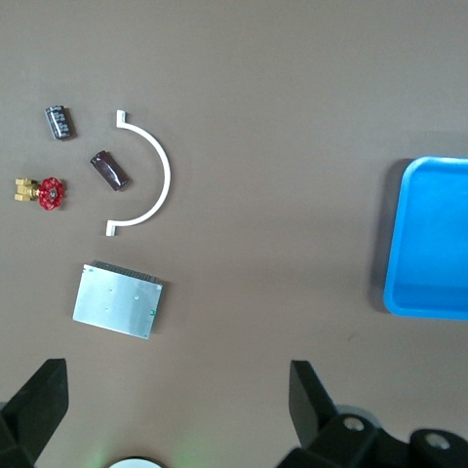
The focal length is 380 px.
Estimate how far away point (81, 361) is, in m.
0.68
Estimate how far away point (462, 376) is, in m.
0.68
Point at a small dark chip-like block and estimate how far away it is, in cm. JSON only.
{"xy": [102, 161], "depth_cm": 58.5}
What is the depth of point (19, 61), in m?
0.58
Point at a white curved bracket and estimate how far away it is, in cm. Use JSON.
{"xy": [111, 228], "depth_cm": 60.9}
